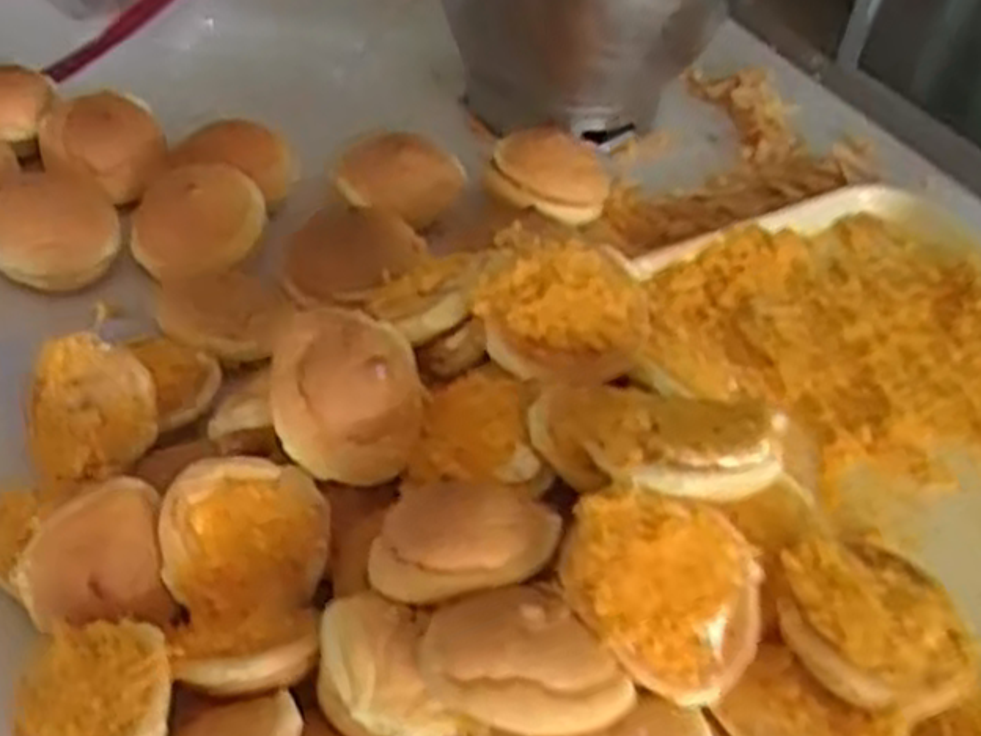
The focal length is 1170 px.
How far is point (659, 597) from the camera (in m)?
0.448
